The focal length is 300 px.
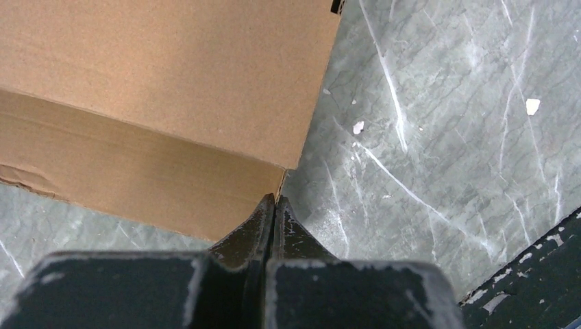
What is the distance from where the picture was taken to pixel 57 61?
0.112 m

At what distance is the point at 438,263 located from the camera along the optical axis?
0.191 metres

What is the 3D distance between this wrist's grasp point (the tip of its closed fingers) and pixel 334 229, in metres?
0.055

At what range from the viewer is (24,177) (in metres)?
0.175

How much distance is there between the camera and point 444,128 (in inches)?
7.02

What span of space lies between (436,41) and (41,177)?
0.814 ft

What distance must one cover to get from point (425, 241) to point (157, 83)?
0.176 metres

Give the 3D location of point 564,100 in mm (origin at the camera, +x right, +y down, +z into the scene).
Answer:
(166, -40, 177)

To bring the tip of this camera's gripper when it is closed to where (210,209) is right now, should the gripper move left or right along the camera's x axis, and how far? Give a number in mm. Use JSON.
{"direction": "left", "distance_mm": 42}

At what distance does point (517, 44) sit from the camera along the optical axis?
0.172 metres

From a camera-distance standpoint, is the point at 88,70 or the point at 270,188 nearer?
the point at 88,70

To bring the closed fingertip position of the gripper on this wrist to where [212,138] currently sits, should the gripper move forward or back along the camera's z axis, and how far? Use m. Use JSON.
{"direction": "back", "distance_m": 0.034}

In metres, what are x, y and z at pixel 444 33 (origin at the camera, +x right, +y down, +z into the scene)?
(0.090, -0.077, 0.170)

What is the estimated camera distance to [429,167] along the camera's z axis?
0.182 metres

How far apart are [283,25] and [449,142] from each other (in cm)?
12.7

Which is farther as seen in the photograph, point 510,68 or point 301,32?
point 510,68

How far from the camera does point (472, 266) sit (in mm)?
192

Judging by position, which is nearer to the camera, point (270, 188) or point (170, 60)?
point (170, 60)

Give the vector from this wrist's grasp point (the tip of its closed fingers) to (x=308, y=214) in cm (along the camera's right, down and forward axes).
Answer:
(1.8, 1.2, 3.5)

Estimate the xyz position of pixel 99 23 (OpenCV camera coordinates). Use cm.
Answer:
(-7.2, -5.4, 11.0)

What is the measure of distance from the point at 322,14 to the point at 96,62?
0.287ft

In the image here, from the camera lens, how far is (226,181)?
0.177m

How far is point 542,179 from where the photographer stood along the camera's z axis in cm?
18.4

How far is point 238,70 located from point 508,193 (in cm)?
18.2

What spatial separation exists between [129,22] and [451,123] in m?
0.174
